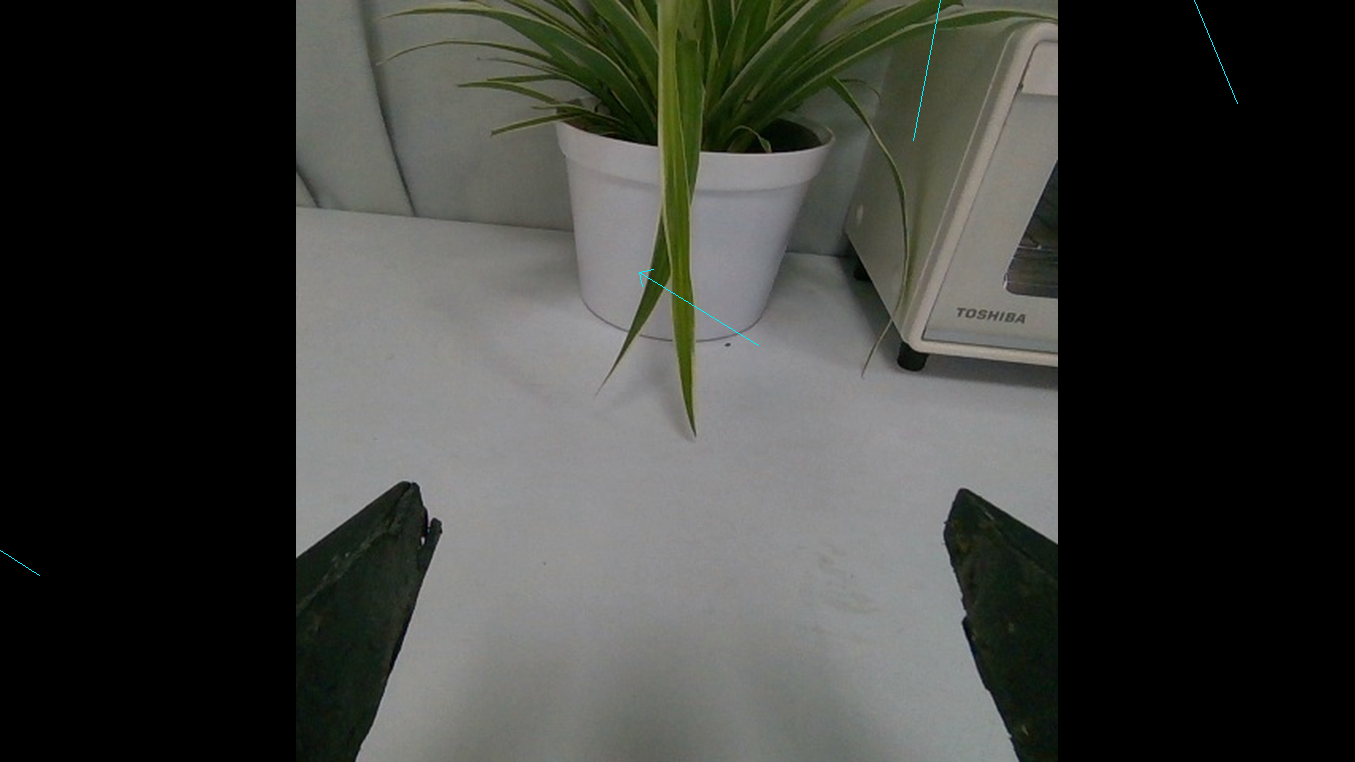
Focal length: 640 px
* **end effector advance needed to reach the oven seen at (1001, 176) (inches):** 9.8
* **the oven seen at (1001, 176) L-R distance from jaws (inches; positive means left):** -7.2
